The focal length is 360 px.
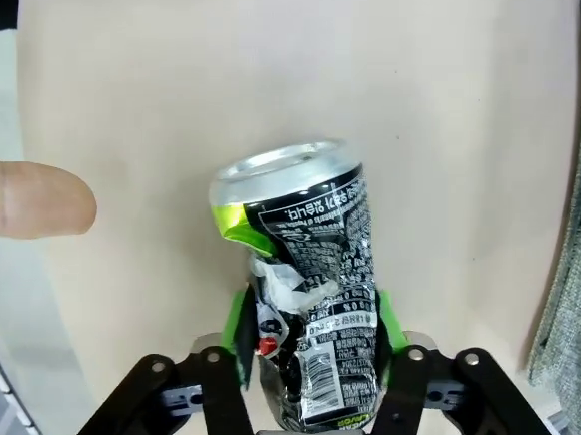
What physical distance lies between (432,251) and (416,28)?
0.099 m

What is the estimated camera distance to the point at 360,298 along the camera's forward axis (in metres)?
0.118

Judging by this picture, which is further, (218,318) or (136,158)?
(218,318)

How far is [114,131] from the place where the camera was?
127 mm

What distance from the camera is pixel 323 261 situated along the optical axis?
11.3 centimetres

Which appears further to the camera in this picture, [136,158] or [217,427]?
[136,158]

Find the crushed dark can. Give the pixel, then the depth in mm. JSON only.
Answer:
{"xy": [307, 259], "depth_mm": 112}

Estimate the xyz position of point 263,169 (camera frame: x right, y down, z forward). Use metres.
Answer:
(-0.008, -0.015, 0.112)

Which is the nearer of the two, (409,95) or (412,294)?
(409,95)

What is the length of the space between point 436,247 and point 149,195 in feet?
0.420

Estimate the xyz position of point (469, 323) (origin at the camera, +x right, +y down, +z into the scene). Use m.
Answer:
(0.099, 0.059, 0.179)

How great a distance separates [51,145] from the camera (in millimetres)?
124

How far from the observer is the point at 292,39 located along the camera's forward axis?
12.4 centimetres

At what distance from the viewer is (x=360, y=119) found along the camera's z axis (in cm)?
13.7

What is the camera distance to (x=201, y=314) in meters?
0.157

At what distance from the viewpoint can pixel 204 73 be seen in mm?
124

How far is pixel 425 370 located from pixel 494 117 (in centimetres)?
11.4
